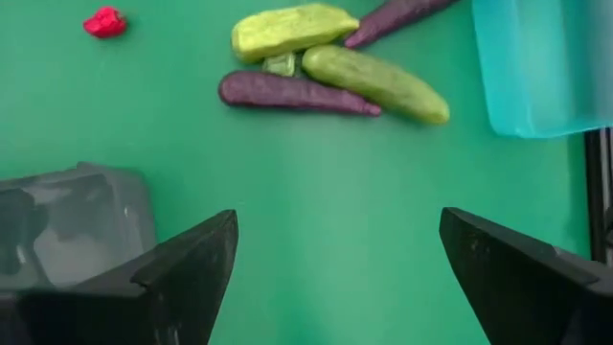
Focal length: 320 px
### From the tips of the fingers, how far is it to the long purple eggplant at [250, 89] in centimeters?
About 23.0 cm.

